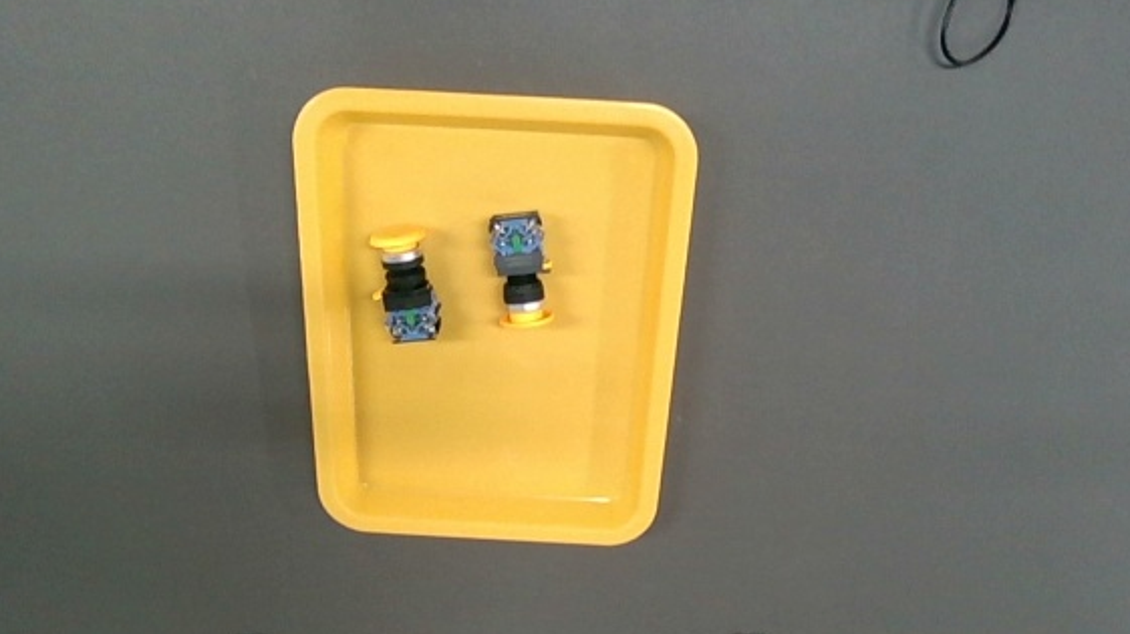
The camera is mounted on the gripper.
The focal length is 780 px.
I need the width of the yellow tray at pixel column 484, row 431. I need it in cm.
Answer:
Close to 26.5 cm.
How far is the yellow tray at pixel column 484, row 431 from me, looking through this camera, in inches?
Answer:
It's 24.3 in away.
